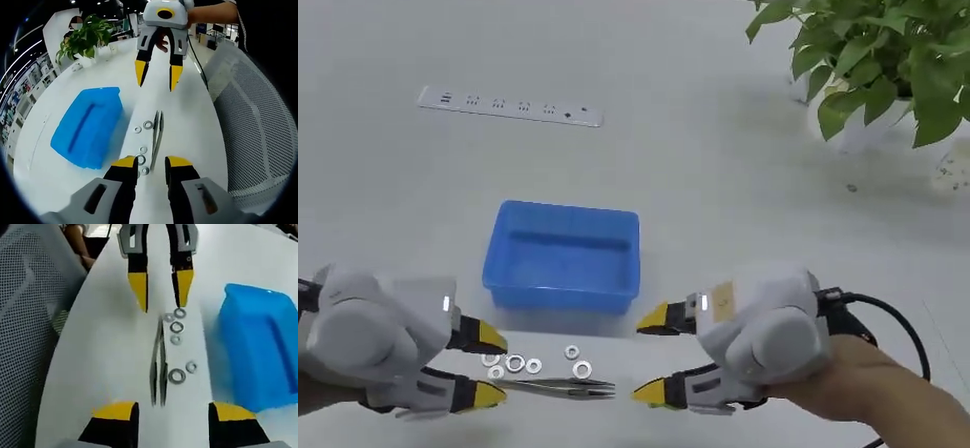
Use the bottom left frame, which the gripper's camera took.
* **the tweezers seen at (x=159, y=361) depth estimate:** 20.5 centimeters
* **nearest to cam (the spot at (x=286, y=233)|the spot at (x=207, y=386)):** The spot at (x=207, y=386)
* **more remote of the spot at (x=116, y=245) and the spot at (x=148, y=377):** The spot at (x=116, y=245)
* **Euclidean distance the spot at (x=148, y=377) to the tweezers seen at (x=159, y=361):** 2.5 centimeters
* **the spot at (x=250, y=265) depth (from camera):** 35.3 centimeters
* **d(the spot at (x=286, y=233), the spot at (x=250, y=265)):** 215.1 centimeters
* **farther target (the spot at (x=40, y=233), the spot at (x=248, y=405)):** The spot at (x=40, y=233)
